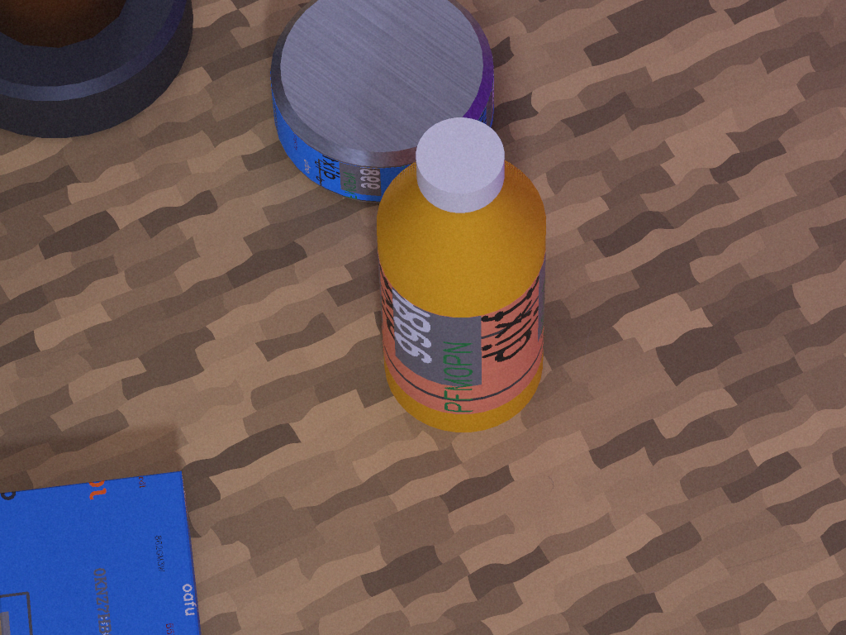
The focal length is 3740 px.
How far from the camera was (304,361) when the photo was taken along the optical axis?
1398 mm

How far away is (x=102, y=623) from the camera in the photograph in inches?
51.83

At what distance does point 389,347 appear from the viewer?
136.0 centimetres

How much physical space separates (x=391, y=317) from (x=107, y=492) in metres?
0.119

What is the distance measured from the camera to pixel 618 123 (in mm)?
1445

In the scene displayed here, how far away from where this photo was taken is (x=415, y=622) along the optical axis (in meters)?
1.347

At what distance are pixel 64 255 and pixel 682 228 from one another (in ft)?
0.771

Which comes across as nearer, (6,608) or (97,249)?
(6,608)

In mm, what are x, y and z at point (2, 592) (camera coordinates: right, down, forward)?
(-149, 97, 1323)

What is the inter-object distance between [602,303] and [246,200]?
0.143 meters

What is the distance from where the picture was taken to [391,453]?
1.379 meters

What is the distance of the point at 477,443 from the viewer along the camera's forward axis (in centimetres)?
138.1

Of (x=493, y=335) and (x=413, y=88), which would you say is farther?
(x=413, y=88)

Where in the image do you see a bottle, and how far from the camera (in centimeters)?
[462,281], 128.8 centimeters

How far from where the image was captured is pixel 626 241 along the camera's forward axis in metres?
1.420

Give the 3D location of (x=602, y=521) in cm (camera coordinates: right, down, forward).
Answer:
(6.6, 7.4, 136.5)

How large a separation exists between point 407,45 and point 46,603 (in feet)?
0.856
